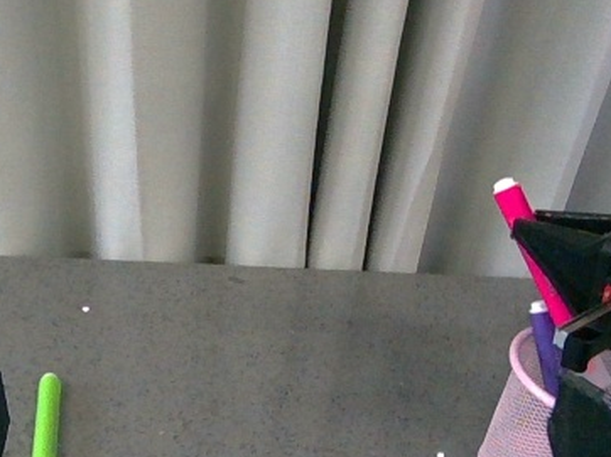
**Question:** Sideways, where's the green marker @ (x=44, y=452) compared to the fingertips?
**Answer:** 11.6cm left.

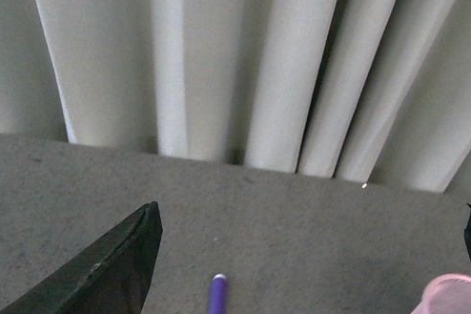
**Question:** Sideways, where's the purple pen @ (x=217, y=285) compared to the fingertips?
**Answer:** 7.0cm left.

